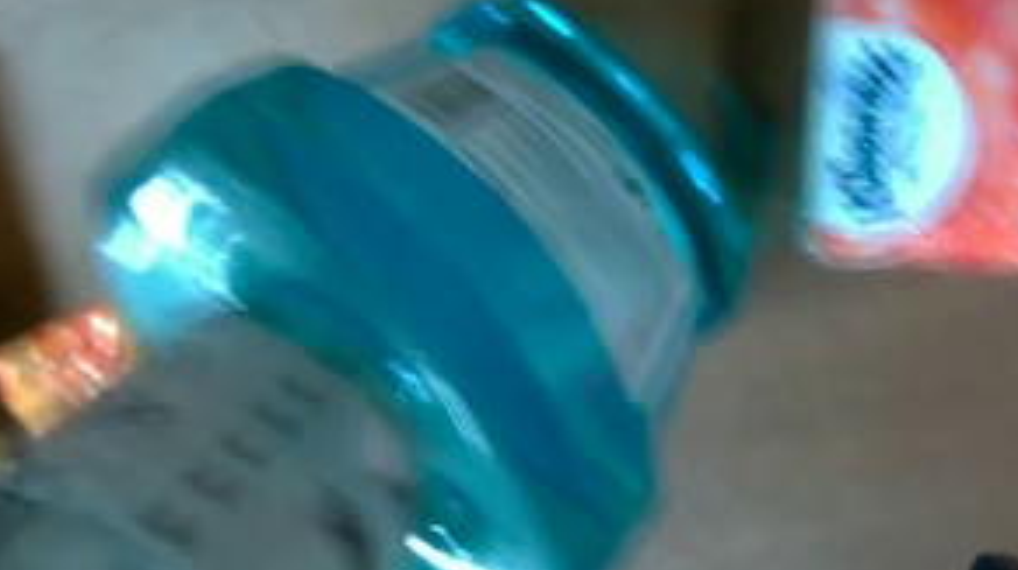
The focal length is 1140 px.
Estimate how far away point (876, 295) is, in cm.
22.2
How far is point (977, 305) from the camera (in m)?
0.215
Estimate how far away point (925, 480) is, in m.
0.227
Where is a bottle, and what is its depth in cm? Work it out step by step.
Pixel: (453, 211)
Opposite edges: (283, 63), (653, 506)
Apparent size = sqrt((653 - 283)**2 + (506 - 63)**2) = 577 px
Actual size ~ 6.7 cm
Depth = focal length * actual size / apparent size = 1140 * 6.7 / 577 = 13.2 cm
